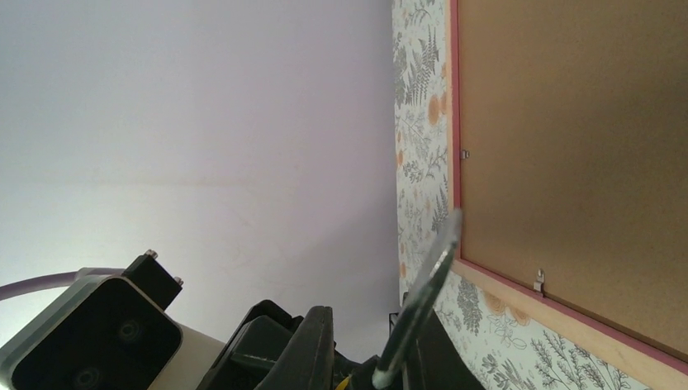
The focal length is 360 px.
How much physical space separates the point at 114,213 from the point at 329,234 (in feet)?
1.329

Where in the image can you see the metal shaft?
(422,299)

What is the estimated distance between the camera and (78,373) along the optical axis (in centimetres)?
12.2

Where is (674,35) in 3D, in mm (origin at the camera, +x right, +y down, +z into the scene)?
(145, -70, 156)

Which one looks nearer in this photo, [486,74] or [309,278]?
[486,74]

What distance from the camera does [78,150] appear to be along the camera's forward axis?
2.103 ft

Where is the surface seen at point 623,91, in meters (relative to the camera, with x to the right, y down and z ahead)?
(0.143, -0.053, 0.181)

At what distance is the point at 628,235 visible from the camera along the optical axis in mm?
179

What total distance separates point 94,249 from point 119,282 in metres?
0.651

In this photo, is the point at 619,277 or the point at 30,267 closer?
the point at 619,277

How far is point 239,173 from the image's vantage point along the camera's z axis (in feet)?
2.255

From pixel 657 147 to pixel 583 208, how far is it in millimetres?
55

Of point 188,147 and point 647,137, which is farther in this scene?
point 188,147

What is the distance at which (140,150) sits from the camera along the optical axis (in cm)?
66.1

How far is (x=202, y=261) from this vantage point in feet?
2.235

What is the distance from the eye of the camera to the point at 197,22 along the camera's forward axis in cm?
67.4

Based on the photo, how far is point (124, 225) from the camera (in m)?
0.657

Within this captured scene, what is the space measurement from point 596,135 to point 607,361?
124mm
